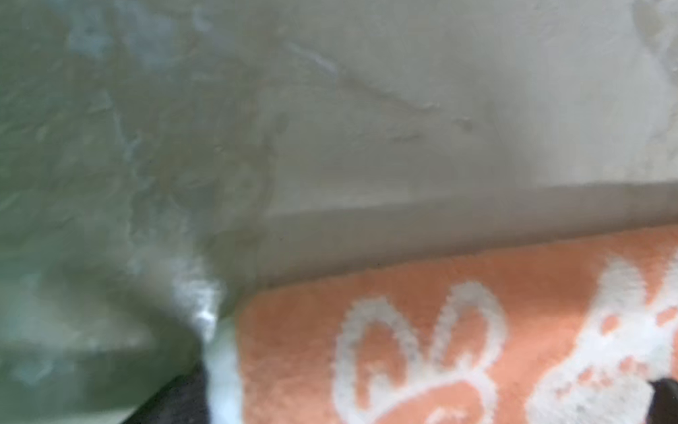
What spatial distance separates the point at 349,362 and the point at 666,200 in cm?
9.9

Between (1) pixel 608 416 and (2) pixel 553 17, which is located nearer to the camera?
(2) pixel 553 17

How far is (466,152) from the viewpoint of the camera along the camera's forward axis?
10.4 centimetres

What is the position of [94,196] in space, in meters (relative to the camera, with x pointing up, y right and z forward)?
(0.004, -0.045, 0.097)

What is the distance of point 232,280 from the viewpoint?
0.107 metres

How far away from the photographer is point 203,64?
0.090 metres

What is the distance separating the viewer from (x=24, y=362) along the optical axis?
0.349 ft

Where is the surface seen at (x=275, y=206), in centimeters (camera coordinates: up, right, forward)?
(0.2, -1.3, 10.2)

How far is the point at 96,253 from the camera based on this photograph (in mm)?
101

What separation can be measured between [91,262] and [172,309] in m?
0.017

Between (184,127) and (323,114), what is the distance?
2.6 centimetres

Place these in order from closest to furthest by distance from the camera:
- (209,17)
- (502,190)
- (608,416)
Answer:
1. (209,17)
2. (502,190)
3. (608,416)

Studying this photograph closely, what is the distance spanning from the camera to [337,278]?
107mm

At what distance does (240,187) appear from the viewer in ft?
0.327

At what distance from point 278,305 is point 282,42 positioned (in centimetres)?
5.1

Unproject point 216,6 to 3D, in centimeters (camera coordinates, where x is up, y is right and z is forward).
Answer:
(3.6, -2.2, 8.7)

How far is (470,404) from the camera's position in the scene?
11.8 cm

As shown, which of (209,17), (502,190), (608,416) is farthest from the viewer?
(608,416)

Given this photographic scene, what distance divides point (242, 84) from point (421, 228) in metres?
0.050

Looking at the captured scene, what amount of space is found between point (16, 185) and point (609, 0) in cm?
12.9

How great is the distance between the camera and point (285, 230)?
104 millimetres

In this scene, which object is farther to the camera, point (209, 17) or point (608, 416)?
point (608, 416)
